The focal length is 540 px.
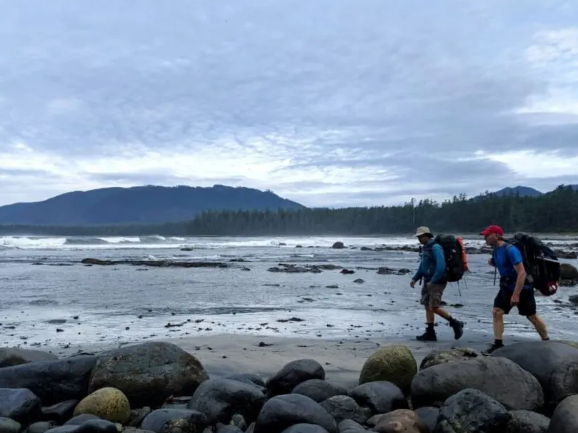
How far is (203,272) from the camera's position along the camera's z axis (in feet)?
85.2

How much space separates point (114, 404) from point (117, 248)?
5201 cm

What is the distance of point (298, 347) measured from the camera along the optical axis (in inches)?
361

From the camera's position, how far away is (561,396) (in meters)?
6.00

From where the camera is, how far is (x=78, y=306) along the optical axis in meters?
14.0

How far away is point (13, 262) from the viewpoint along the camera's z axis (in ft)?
105

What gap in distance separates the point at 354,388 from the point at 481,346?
154 inches

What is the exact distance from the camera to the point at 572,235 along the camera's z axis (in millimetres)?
80129

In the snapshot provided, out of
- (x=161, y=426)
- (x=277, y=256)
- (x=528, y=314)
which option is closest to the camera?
(x=161, y=426)

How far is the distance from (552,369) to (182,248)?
1979 inches

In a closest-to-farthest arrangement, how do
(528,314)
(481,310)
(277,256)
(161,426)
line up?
(161,426) → (528,314) → (481,310) → (277,256)

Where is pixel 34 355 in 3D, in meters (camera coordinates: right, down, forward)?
(-3.51, 1.92, 7.26)

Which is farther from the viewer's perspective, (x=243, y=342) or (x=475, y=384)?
(x=243, y=342)

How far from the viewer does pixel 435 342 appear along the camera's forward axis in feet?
31.8

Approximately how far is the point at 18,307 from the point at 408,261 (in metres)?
25.6

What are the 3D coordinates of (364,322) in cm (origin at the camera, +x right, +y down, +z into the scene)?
(166, 234, 1194)

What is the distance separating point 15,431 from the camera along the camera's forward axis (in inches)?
202

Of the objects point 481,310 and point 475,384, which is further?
point 481,310

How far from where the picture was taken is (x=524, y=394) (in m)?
5.75

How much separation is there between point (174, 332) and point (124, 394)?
4506 mm

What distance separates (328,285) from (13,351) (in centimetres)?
1359

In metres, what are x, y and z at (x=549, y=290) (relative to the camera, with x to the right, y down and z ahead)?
(3.81, 1.10, 8.09)

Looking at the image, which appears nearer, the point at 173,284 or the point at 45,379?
the point at 45,379
